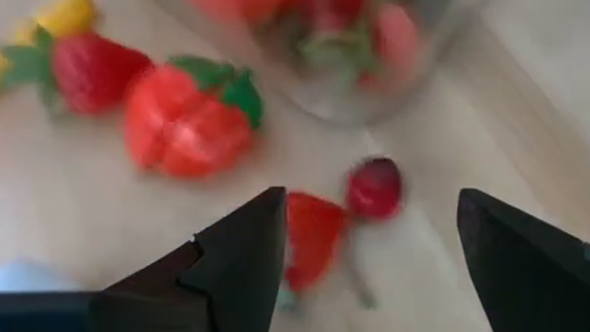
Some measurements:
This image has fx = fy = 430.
Query: If a card slides sideways across the lens and the strawberry seen at 82,66 is still visible after the red fruit seen at 373,192 is hidden, which side did the card come from, left or right?
Result: Right.
Query: Moving a pointer leftward across the image, is the strawberry seen at 82,66 reached after the red fruit seen at 373,192?
Result: Yes.
Query: If you swept your eyes down from the top edge of the picture, which of the red fruit seen at 373,192 or the strawberry seen at 82,66 would you come to first?
Result: The strawberry.
Query: If detections are sorted by top-left-origin y in descending order, which comes first, the strawberry seen at 82,66 or the red fruit seen at 373,192?
Result: The red fruit.
